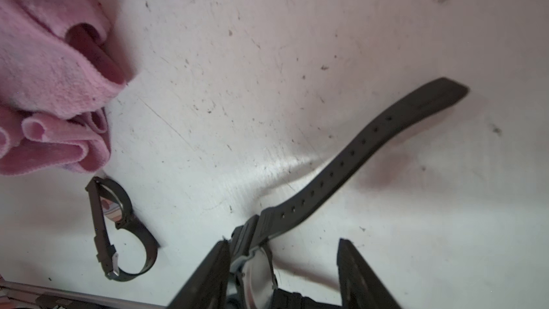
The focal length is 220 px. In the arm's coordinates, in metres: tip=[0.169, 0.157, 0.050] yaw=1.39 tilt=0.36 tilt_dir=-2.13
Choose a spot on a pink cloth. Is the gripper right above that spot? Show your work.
Pink cloth: pixel (51, 78)
Where the gripper would land: (311, 194)
Offset right in the picture ≈ -0.161 m
Offset up in the picture ≈ 0.062 m
Picture right, in the arm's axes = (cos(yaw), sin(yaw)) = (cos(1.39), sin(1.39)) = (0.180, 0.984)
Picture up, in the arm's axes = (-sin(yaw), cos(yaw)) = (-0.984, 0.180)
Move = offset right * picture right + offset up * picture up = -0.161 * (0.180, 0.984) + 0.062 * (-0.984, 0.180) = (-0.090, -0.147) m
New position = tip + move = (0.169, 0.157) + (-0.090, -0.147) = (0.079, 0.010) m
Distance to move = sqrt((-0.090)^2 + (-0.147)^2) = 0.172 m
Lined up (within 0.02 m)? 0.172 >= 0.02, so no
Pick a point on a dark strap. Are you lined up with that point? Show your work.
Dark strap: pixel (104, 188)
Where the gripper would land: (311, 194)
Offset right in the picture ≈ -0.184 m
Offset up in the picture ≈ -0.032 m (measured parallel to the ground, though from here the point appears above the landing spot)
Picture right, in the arm's axes = (cos(yaw), sin(yaw)) = (cos(1.39), sin(1.39)) = (0.180, 0.984)
Picture up, in the arm's axes = (-sin(yaw), cos(yaw)) = (-0.984, 0.180)
Move = offset right * picture right + offset up * picture up = -0.184 * (0.180, 0.984) + (-0.032) * (-0.984, 0.180) = (-0.002, -0.187) m
New position = tip + move = (0.169, 0.157) + (-0.002, -0.187) = (0.167, -0.030) m
Distance to move = sqrt((-0.002)^2 + (-0.187)^2) = 0.187 m
Lined up (within 0.02 m)? 0.187 >= 0.02, so no
